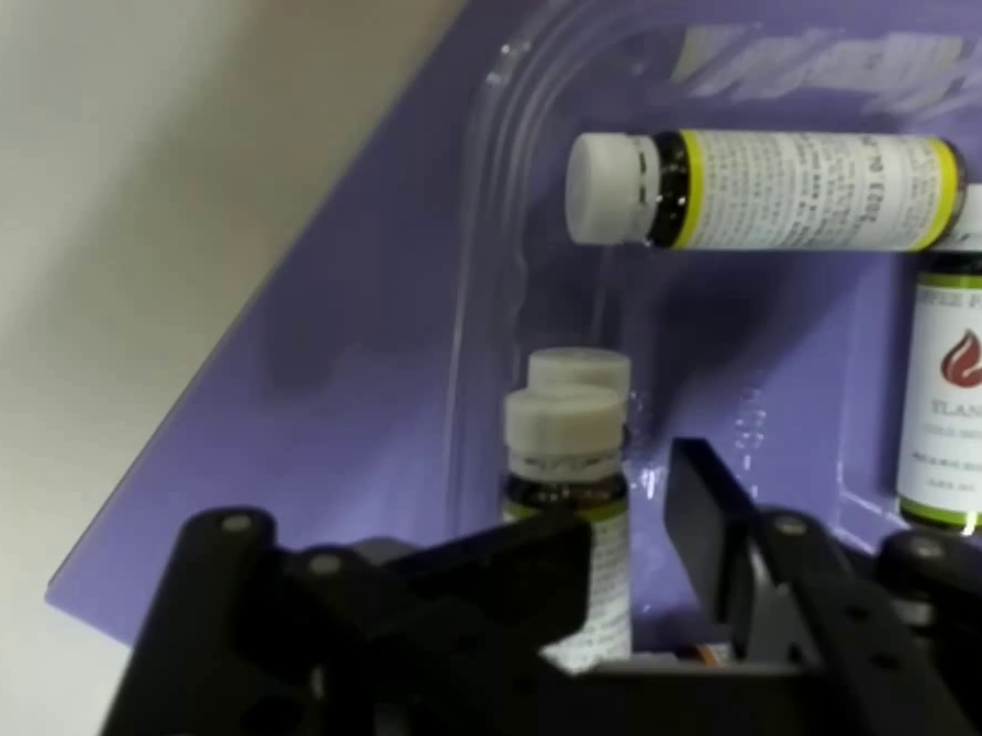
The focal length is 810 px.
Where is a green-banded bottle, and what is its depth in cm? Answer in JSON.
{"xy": [967, 400], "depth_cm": 18.4}
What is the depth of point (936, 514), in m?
0.19
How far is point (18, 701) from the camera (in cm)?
18.8
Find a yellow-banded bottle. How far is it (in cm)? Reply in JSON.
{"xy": [810, 192], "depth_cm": 16.4}
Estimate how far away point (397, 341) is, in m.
0.18
